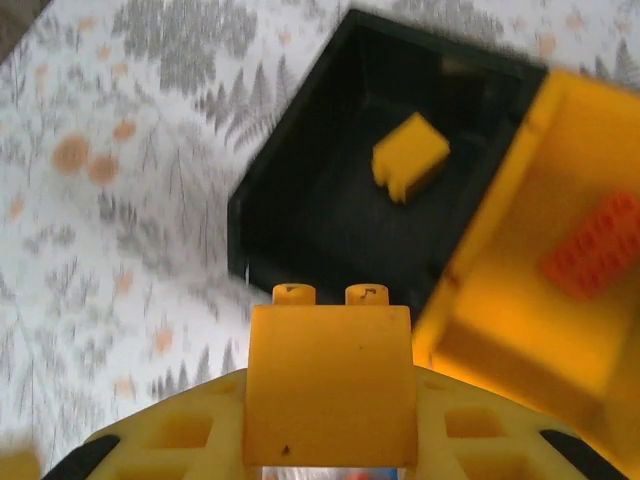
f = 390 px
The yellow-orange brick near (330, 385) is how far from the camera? 7.0 cm
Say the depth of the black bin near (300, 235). 28.4 cm
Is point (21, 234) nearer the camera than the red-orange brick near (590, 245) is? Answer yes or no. no
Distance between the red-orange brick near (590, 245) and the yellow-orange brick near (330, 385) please 22.3 cm
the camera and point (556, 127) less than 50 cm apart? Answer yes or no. yes
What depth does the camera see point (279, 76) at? 32.5 cm
